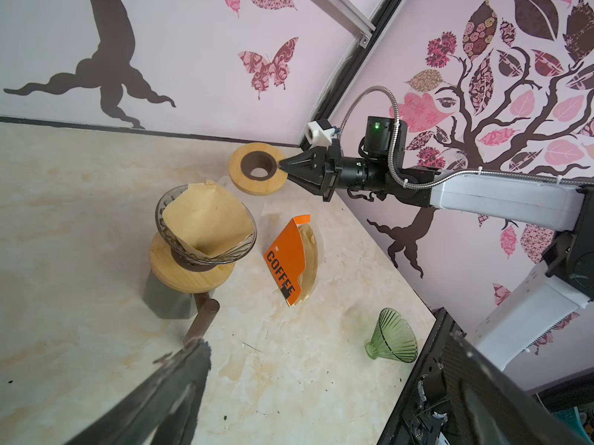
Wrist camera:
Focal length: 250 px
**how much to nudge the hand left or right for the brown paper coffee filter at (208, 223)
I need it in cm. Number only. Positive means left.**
+14.7

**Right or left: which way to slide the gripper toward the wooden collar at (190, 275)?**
left

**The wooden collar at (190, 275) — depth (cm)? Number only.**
29.2

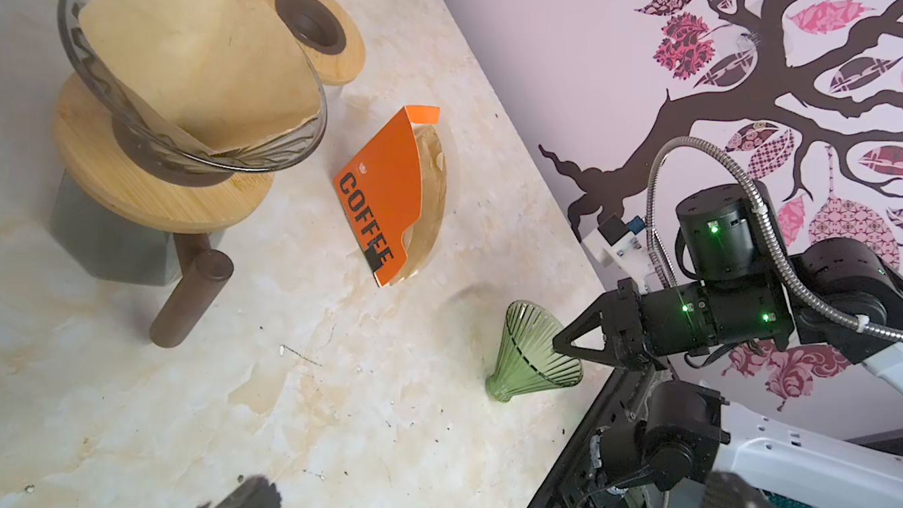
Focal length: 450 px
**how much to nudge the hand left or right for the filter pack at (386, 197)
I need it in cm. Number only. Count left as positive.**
+8.8

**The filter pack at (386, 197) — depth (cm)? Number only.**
41.0

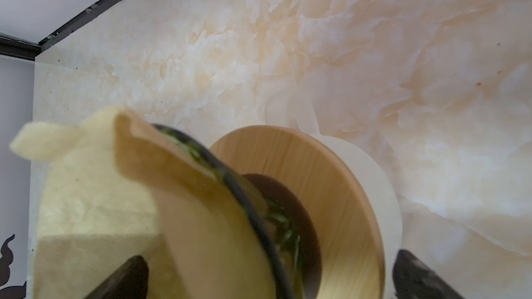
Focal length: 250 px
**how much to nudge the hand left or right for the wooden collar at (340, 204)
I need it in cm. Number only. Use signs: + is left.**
-2.7

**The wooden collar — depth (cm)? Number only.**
9.2

